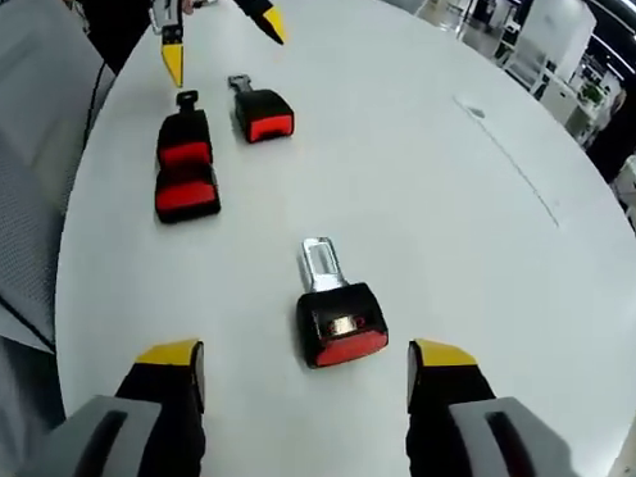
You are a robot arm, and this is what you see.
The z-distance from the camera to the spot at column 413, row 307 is 7.9 inches.
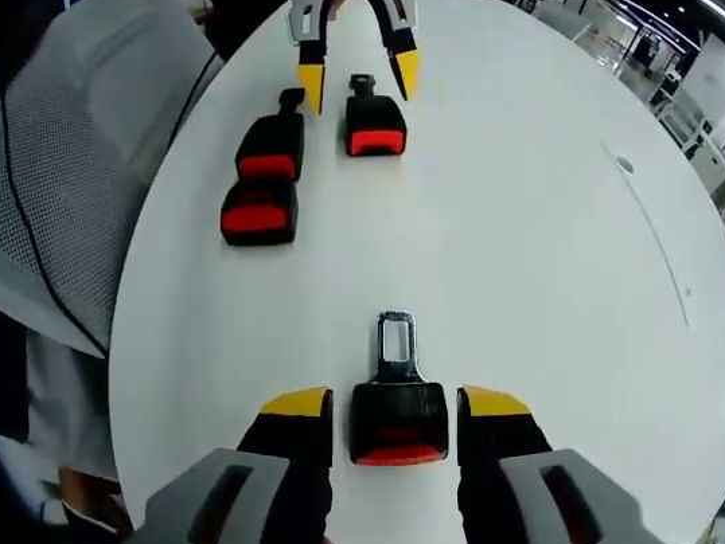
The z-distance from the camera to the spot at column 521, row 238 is 8.4 inches.
